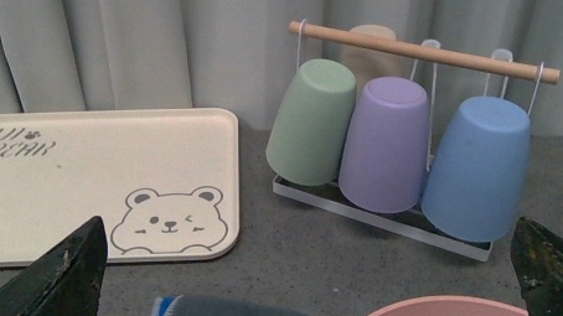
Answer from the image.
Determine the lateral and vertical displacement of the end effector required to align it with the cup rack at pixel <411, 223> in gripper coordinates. right: 14.0 centimetres / down: 26.0 centimetres
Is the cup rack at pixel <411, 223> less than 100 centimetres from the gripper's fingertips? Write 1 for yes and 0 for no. 1
